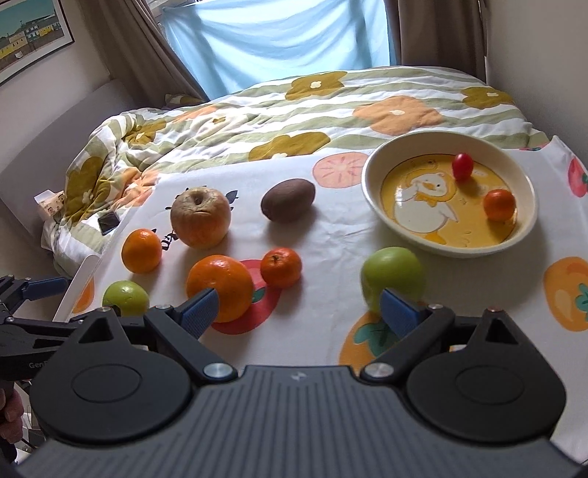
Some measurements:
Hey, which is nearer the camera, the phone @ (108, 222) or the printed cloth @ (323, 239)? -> The printed cloth
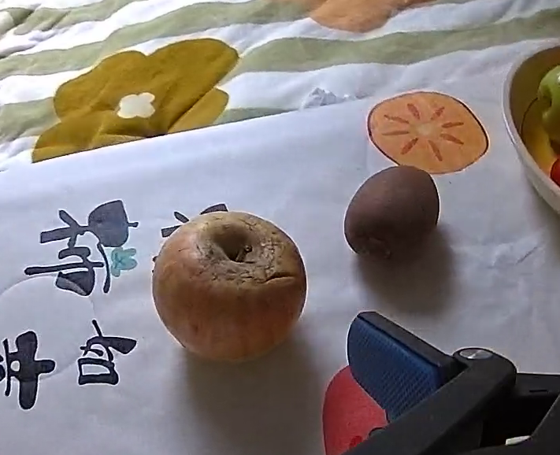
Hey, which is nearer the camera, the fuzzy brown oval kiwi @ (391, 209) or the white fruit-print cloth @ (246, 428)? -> The white fruit-print cloth
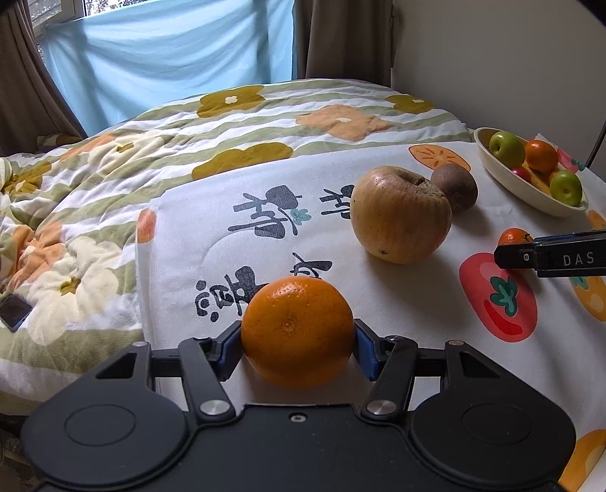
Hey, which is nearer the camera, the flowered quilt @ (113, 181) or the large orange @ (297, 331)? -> The large orange
